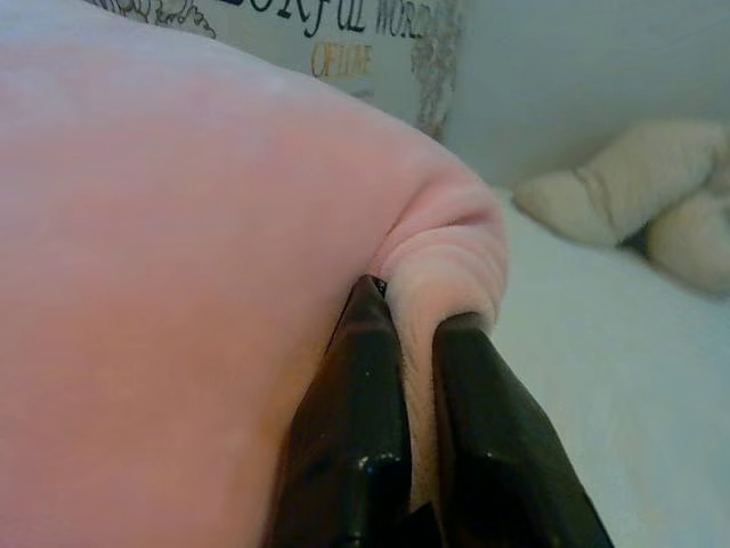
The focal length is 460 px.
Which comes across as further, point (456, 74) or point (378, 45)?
point (456, 74)

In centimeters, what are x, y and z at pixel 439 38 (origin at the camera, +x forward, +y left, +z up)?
(93.5, -15.1, 47.1)

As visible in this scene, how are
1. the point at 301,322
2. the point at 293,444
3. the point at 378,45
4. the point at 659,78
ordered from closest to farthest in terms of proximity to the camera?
the point at 293,444
the point at 301,322
the point at 378,45
the point at 659,78

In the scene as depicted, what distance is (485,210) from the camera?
0.115m

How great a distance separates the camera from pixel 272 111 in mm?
109

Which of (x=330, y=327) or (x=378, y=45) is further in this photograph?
(x=378, y=45)

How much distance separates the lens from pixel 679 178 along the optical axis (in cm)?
87.6

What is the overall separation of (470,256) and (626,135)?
3.411ft

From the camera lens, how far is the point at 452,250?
9.8 cm

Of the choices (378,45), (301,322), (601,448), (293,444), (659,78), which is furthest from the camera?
(659,78)

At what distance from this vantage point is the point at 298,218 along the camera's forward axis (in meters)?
0.102

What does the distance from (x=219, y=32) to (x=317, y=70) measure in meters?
0.185

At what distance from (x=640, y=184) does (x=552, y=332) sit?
0.487m

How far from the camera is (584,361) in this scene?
1.846ft

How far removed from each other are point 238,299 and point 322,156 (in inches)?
1.57

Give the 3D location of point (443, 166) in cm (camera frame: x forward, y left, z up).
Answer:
(11.7, -2.0, 2.6)

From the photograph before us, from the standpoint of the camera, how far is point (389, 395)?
62 millimetres

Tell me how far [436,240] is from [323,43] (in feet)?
1.820

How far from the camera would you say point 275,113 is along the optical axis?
0.109 m

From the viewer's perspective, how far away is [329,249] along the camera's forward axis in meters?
0.101

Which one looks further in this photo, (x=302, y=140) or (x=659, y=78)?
(x=659, y=78)

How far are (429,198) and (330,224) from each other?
0.026 m

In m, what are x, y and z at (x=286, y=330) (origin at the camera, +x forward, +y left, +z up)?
(0.089, 0.015, -0.012)
